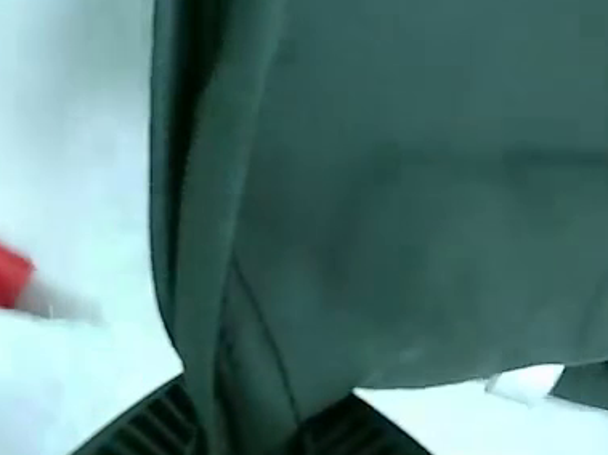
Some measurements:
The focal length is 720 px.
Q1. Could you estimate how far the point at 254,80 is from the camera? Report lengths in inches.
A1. 4.8 in.

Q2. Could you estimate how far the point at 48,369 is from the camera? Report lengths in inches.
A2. 7.3 in.

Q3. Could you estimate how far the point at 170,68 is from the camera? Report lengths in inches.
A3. 4.7 in.

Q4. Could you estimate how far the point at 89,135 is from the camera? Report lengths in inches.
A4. 7.3 in.

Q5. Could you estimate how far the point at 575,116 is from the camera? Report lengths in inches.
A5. 6.8 in.

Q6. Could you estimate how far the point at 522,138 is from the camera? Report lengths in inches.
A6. 6.7 in.

